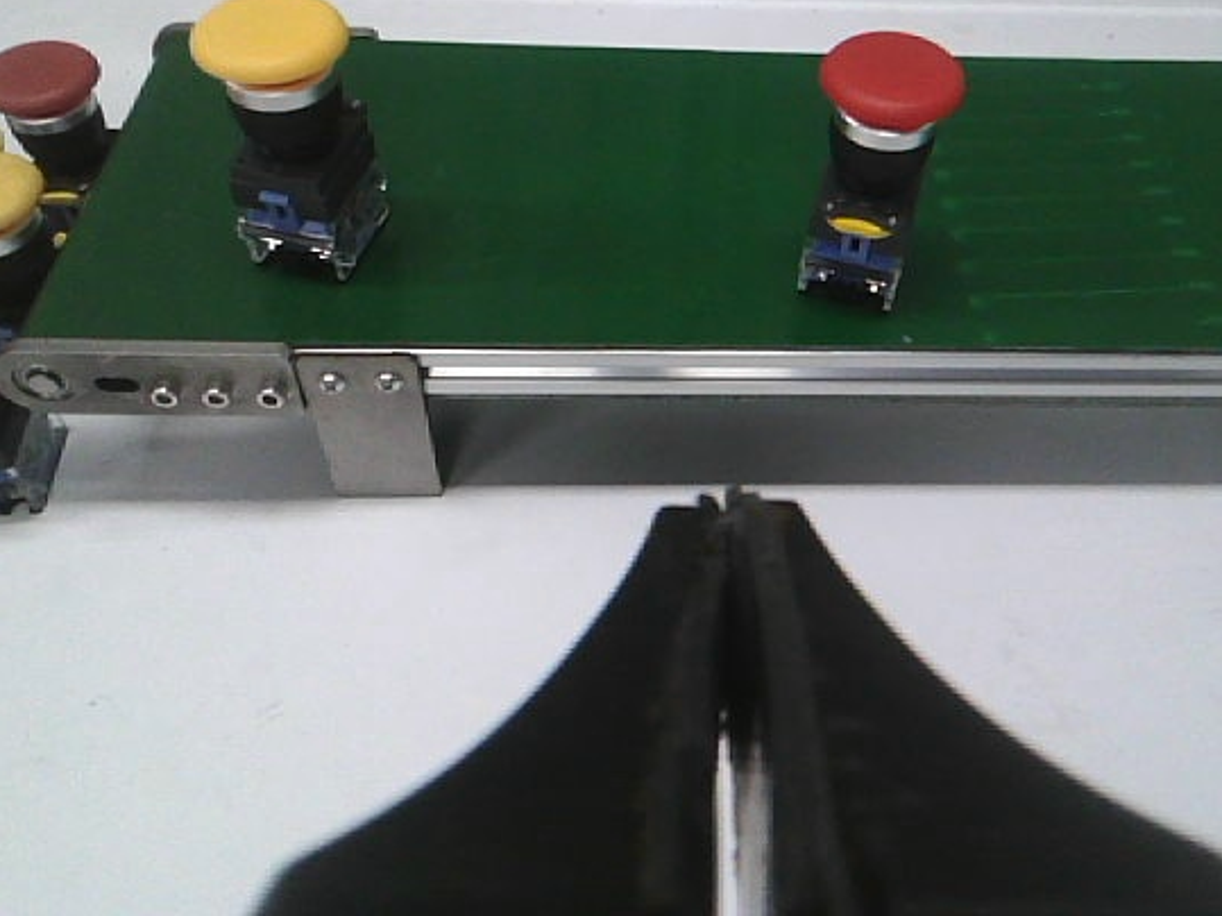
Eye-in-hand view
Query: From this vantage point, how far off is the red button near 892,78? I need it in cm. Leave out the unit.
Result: 29.8
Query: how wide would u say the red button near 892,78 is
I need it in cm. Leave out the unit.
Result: 3.8
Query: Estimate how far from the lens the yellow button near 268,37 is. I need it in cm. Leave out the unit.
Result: 28.3
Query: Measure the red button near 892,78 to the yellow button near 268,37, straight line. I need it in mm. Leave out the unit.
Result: 161
